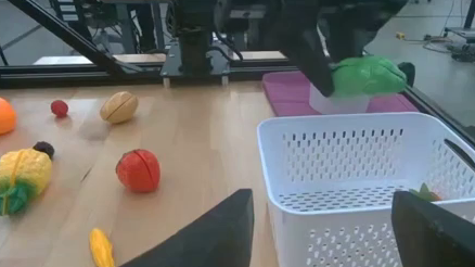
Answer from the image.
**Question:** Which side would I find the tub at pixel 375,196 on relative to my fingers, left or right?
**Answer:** right

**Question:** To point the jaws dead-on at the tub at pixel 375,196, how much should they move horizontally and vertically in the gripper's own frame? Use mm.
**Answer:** right by 90 millimetres; down by 128 millimetres

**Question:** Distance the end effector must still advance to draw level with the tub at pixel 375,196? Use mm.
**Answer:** 260 millimetres

